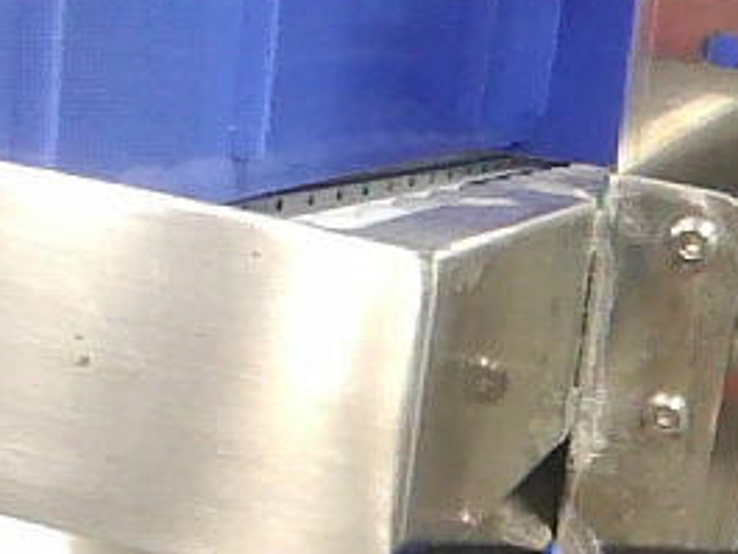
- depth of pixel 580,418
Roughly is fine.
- That's 14 inches.
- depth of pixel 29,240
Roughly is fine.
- That's 10 inches.
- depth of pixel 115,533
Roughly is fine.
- That's 10 inches.
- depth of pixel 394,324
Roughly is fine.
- That's 9 inches.
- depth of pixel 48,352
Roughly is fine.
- That's 10 inches.
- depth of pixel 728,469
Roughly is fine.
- That's 14 inches.
